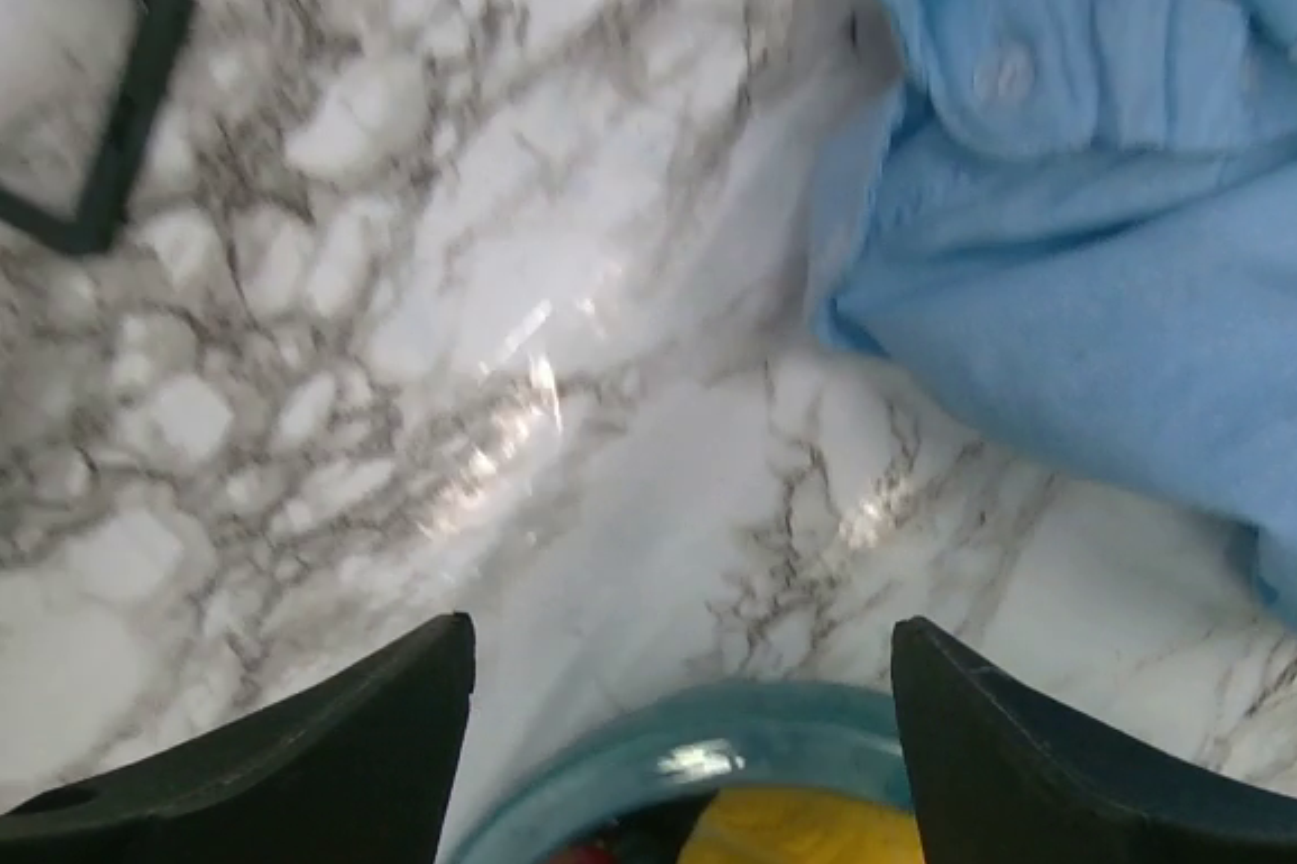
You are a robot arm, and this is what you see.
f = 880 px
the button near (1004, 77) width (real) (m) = 0.01
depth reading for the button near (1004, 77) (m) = 0.17
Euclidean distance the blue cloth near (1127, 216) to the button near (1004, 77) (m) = 0.04
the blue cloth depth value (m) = 0.19
